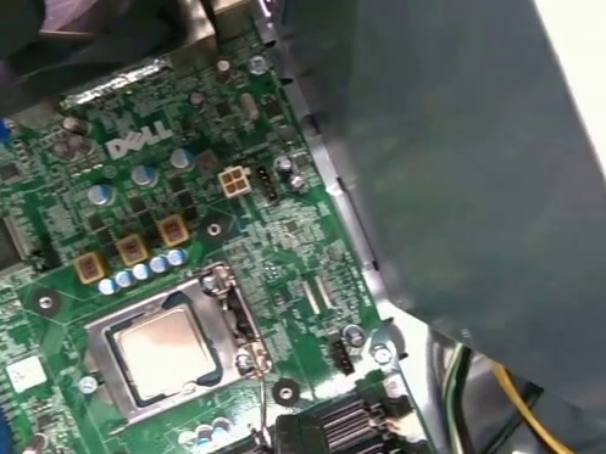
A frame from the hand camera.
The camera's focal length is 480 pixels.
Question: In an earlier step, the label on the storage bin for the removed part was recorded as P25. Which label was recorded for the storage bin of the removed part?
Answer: The label P25

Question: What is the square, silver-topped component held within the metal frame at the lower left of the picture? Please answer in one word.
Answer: Processor

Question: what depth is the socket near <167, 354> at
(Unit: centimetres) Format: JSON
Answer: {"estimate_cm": 19.1}

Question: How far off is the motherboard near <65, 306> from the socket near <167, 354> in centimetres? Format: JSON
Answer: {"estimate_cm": 4.7}

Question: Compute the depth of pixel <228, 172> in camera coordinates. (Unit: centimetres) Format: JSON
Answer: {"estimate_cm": 18.7}

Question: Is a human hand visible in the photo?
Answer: No, there is no human hand visible in the photo.

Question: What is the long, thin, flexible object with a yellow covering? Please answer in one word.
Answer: Wire

